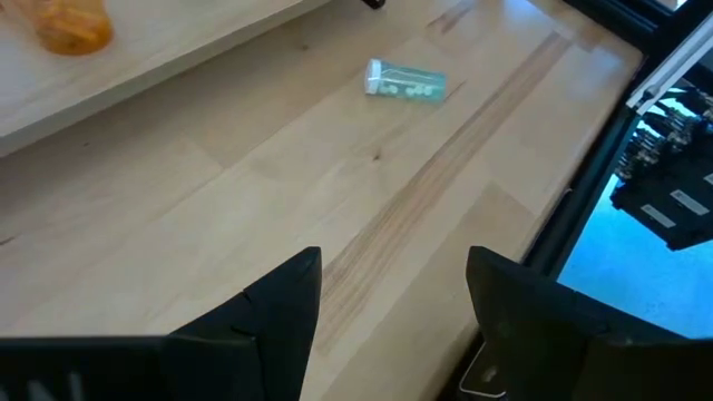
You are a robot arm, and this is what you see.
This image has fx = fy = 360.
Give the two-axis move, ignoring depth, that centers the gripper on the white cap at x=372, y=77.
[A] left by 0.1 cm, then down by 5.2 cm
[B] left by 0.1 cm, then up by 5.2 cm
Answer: B
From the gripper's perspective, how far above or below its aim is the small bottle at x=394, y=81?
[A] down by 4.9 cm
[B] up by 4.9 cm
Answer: B
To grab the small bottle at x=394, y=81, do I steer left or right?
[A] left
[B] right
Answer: B
